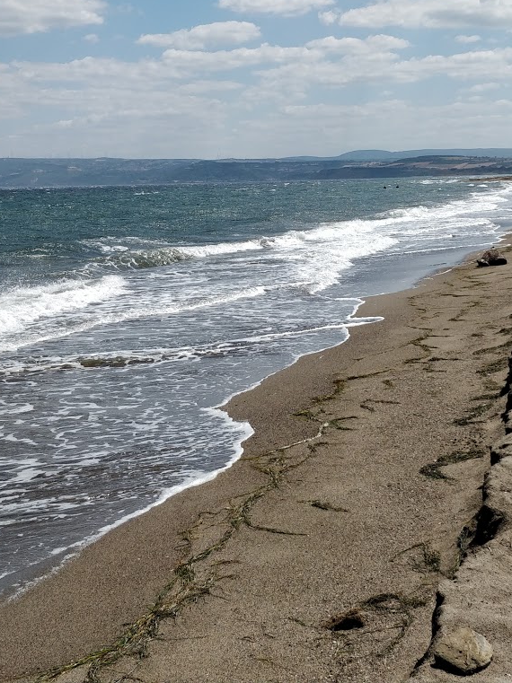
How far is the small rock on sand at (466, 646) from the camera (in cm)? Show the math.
Edge pixels: (431, 649), (493, 649)
Actual size ≈ 26.6 cm
Size in the image = 493 - 431 = 62 px
Focal length ≈ 780 px
Depth = focal length * actual size / size in the image = 780 * 26.6 / 62 = 334.6 cm
